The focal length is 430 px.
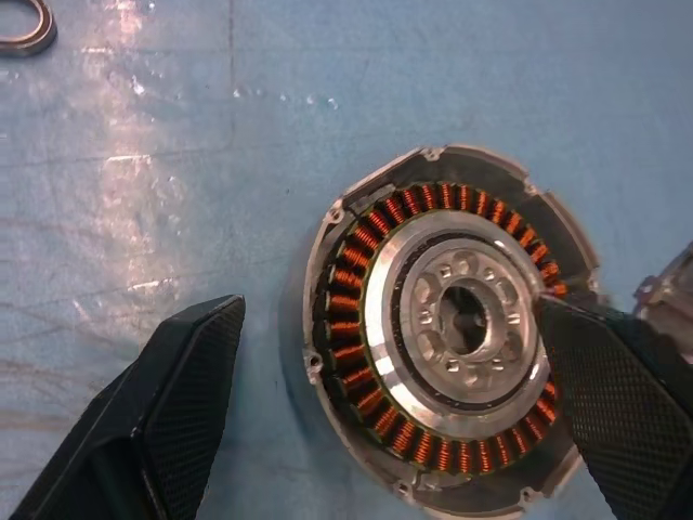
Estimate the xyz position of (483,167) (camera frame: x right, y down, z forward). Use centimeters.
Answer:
(4.7, -3.1, 14.2)

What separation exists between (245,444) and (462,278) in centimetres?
7.6

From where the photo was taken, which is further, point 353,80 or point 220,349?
point 353,80

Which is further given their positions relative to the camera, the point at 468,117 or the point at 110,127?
the point at 468,117

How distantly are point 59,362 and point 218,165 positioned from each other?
0.219ft

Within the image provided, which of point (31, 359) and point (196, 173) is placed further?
point (196, 173)

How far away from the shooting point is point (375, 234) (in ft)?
0.394

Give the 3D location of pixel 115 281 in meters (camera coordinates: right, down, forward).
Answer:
(-0.059, 0.005, 0.111)

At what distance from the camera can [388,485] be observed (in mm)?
104

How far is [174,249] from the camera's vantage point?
118 millimetres

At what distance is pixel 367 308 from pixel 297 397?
3.4cm

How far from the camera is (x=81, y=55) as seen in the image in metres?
0.119

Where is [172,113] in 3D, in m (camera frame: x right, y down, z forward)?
(-0.050, -0.044, 0.126)

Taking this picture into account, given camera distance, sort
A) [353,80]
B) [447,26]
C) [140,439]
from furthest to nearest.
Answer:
1. [447,26]
2. [353,80]
3. [140,439]

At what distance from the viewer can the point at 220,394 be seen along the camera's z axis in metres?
0.084

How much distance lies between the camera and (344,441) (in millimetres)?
102

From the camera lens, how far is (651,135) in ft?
0.748

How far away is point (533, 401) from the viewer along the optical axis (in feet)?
0.395

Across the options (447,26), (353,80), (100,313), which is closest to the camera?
(100,313)

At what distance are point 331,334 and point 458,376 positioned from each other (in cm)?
3.7

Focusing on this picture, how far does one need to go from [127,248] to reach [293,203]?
0.050m

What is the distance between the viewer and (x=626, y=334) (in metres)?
0.073

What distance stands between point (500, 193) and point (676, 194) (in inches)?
5.74
